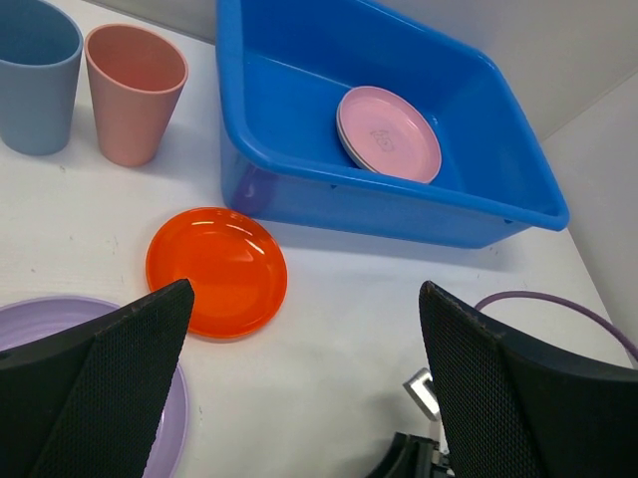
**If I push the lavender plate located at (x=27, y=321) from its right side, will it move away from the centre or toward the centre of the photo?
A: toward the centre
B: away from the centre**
B

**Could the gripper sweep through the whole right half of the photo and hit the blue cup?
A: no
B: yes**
A

